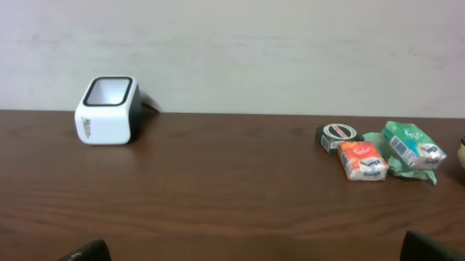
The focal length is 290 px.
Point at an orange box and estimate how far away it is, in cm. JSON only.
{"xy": [363, 163], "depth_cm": 41.0}
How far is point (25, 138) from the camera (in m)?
0.515
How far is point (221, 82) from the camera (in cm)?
59.1
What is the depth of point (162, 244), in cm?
31.1
